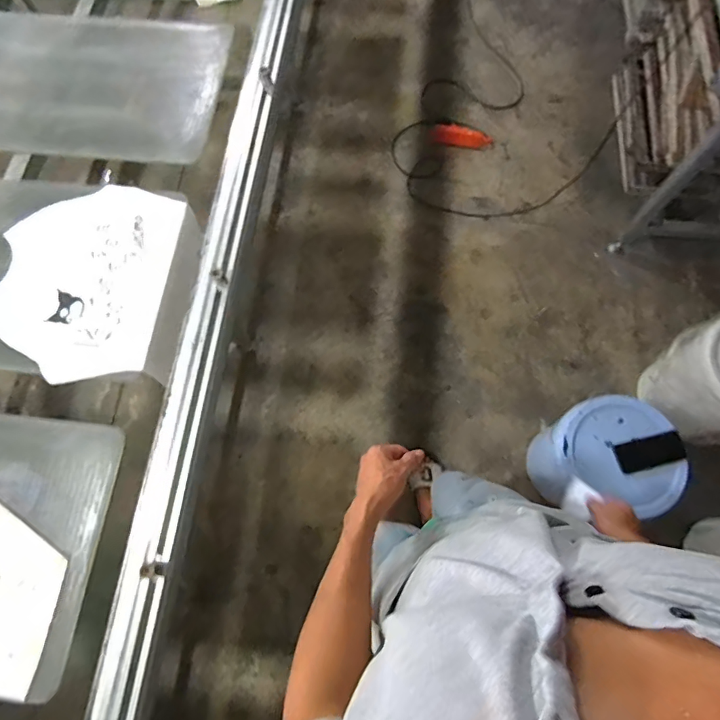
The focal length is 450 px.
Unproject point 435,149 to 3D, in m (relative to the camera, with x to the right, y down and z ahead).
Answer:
(0.289, -0.812, 1.749)

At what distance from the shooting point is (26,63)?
0.953 meters

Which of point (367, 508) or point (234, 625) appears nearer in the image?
point (367, 508)

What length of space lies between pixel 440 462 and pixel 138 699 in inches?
38.45

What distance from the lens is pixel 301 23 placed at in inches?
72.33

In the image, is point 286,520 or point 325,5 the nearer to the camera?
point 286,520

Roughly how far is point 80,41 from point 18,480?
917 mm

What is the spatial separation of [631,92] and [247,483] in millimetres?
1790

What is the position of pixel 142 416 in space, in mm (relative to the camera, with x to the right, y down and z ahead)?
(-700, 183, 1462)

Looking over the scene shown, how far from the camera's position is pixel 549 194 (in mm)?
1677

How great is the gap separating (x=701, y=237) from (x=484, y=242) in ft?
2.368

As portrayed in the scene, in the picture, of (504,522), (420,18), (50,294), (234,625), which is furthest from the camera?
(420,18)

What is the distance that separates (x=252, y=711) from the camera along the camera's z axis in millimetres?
1184

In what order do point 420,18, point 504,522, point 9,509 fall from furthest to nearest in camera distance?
1. point 420,18
2. point 9,509
3. point 504,522

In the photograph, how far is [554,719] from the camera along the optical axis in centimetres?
18.3

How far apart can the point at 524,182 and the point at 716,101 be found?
0.610 meters

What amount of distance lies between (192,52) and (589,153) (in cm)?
140.2

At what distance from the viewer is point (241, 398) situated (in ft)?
4.997

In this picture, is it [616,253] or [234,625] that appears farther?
[616,253]

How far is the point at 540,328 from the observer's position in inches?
61.24

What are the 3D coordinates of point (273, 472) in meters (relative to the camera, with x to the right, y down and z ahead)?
(-0.274, 0.357, 1.444)

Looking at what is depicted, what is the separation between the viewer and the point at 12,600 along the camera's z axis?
660 millimetres

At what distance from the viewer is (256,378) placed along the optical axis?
1.537m
